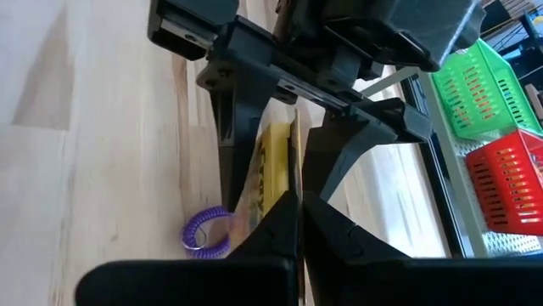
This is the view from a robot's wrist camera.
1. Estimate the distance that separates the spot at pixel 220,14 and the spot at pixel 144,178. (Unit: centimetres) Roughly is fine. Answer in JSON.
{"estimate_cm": 16}
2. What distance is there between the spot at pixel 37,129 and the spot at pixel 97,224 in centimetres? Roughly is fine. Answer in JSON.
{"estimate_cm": 8}
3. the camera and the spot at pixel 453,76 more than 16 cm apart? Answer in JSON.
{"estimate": true}
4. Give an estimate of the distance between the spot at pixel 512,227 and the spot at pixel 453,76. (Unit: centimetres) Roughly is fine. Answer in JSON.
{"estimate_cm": 17}
